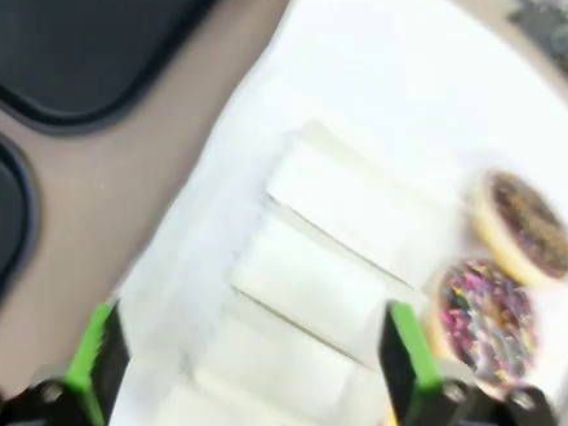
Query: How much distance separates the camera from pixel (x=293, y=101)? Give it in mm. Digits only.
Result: 264
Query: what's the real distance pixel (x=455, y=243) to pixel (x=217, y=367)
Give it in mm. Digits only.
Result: 167
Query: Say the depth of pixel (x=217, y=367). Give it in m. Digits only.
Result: 0.238
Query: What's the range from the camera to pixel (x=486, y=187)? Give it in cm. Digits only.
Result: 28.9
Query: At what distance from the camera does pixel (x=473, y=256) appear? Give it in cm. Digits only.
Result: 29.1
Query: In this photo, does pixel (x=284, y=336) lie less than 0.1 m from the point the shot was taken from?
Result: No.
